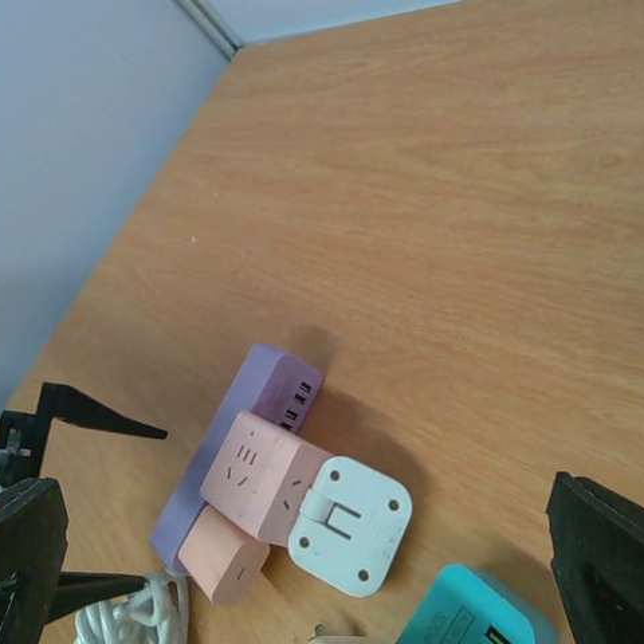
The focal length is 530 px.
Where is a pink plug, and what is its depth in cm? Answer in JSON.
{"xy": [219, 556], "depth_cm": 30.8}
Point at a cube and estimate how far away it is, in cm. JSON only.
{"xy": [259, 475], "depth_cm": 30.9}
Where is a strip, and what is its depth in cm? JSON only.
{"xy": [228, 413], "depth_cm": 35.7}
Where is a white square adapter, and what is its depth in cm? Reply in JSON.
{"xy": [346, 525], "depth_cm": 29.1}
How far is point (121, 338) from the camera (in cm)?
59.8
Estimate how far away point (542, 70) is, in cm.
39.3
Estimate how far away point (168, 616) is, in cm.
35.0
